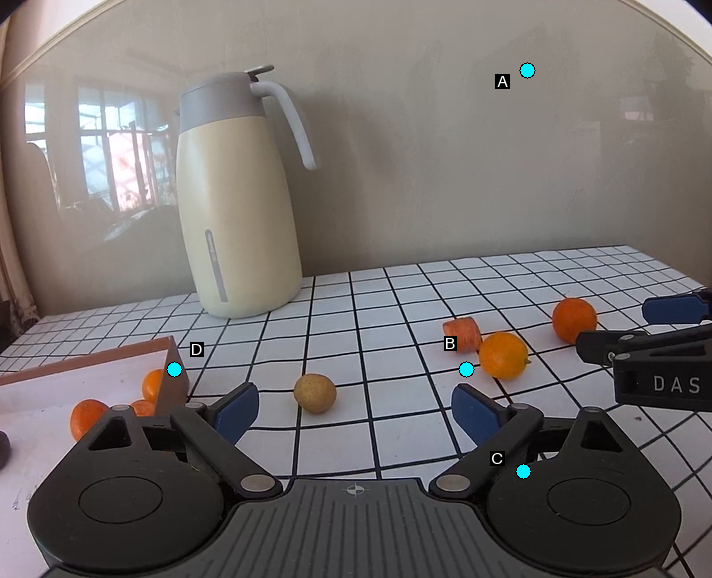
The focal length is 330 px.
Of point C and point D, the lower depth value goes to point C.
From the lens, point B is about 24.5 centimetres away.
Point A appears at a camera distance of 37.6 centimetres.
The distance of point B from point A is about 48.1 centimetres.
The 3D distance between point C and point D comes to 23.8 centimetres.
